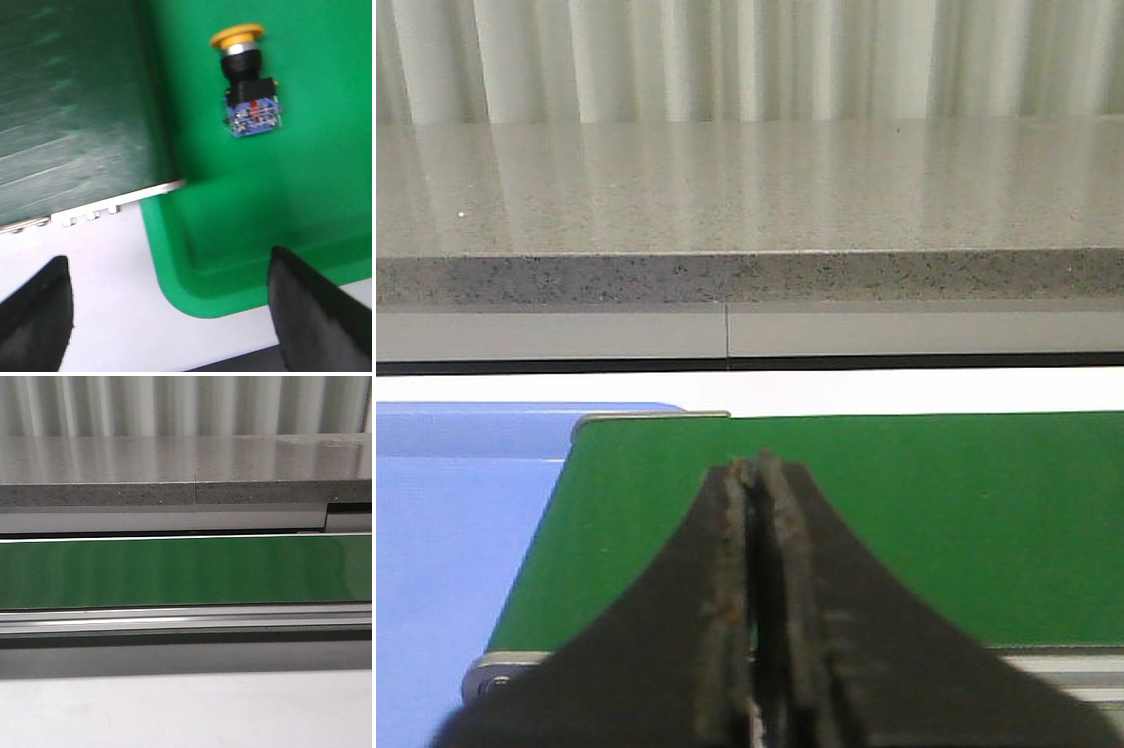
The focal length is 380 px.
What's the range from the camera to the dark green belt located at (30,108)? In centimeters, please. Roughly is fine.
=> 22 cm
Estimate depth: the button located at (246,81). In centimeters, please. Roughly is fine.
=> 28 cm
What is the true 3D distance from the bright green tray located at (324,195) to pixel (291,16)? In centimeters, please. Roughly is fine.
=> 14 cm
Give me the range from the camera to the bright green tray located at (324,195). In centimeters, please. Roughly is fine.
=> 30 cm
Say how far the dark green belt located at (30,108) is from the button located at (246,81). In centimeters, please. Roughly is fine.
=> 15 cm
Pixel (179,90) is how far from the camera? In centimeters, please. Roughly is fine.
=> 29 cm
